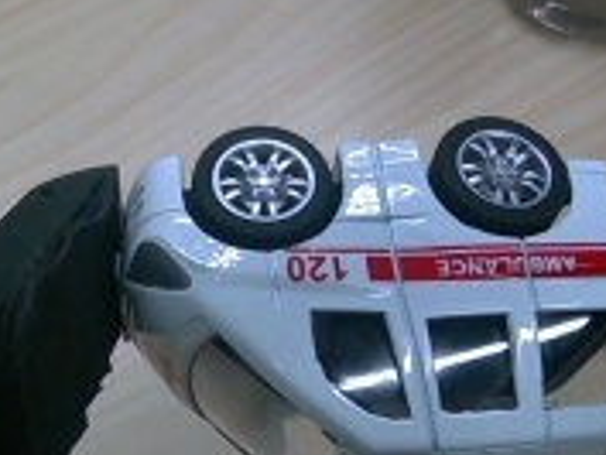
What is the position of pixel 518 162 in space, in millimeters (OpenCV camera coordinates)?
(27, -8, 93)

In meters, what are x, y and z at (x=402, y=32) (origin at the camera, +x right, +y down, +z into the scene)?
(0.034, -0.066, 0.248)

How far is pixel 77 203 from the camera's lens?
3.48 inches

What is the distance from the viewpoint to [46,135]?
0.233 meters

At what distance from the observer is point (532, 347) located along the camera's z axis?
0.276 ft

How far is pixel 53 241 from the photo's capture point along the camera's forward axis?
0.263 feet

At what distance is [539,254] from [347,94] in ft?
0.510

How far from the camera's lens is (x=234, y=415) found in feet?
0.289

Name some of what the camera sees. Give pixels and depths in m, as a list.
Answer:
- small ambulance car (378, 343): 0.083 m

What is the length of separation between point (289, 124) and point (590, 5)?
11.2cm

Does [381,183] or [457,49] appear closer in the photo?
[381,183]

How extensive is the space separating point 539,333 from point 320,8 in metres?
0.191

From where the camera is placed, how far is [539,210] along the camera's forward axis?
0.294ft

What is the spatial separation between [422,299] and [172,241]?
3.0 centimetres

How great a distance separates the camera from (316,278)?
86 mm

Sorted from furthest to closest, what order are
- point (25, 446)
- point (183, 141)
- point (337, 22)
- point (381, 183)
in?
point (337, 22) → point (183, 141) → point (381, 183) → point (25, 446)

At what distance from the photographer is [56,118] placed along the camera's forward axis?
0.235 meters

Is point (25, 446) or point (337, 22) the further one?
point (337, 22)
